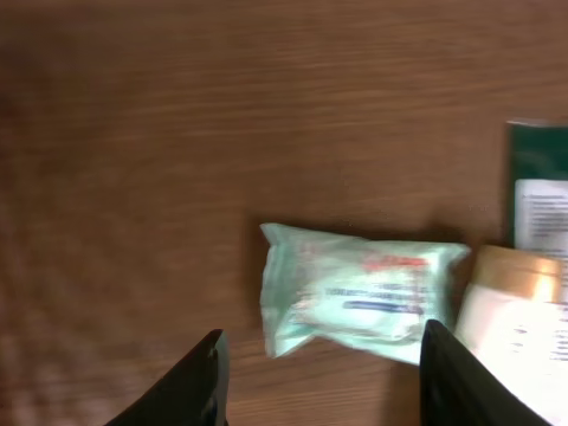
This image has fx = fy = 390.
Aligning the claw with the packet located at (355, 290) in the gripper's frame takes 0.9 inches right and 2.7 inches down.
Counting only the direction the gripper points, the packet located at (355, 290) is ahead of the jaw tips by 4.5 inches.
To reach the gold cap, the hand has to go right.
